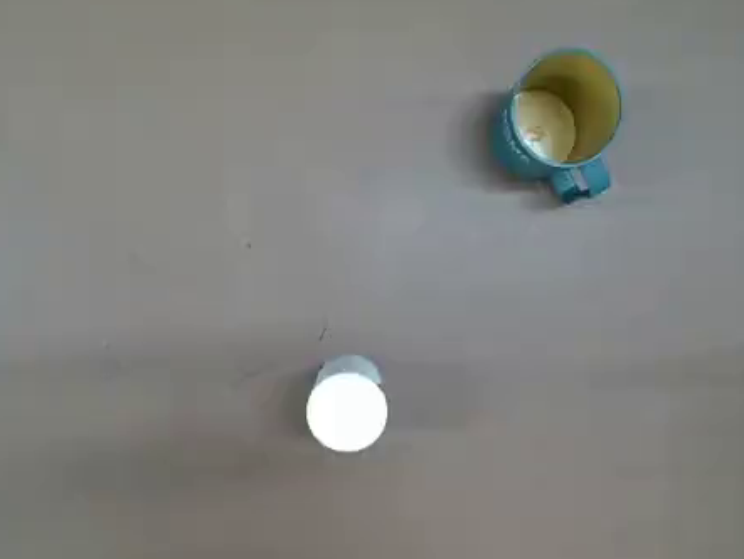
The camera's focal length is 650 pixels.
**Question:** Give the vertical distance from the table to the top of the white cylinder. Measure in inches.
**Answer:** approx. 4.7 inches

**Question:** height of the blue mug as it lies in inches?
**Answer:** approx. 3.0 inches

